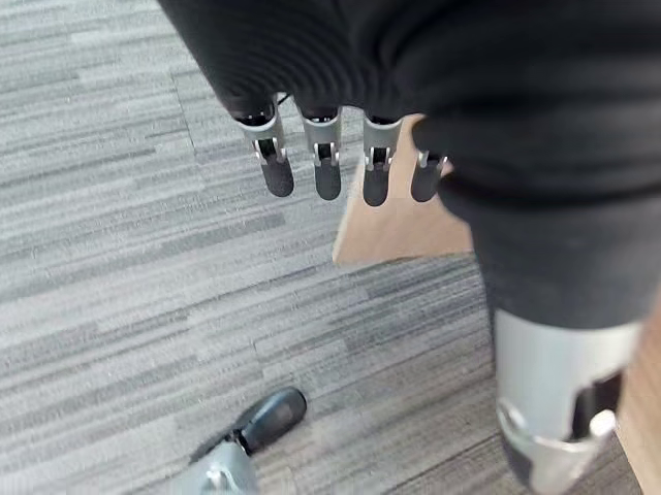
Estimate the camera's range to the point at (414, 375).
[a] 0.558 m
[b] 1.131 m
a

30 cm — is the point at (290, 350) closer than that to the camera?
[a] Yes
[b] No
b

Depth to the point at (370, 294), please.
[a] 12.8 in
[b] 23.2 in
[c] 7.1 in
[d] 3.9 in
b

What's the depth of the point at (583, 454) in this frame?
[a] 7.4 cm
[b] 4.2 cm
a

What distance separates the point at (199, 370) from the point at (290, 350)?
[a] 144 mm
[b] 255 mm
a

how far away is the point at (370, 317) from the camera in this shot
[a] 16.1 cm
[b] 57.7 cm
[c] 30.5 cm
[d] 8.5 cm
b

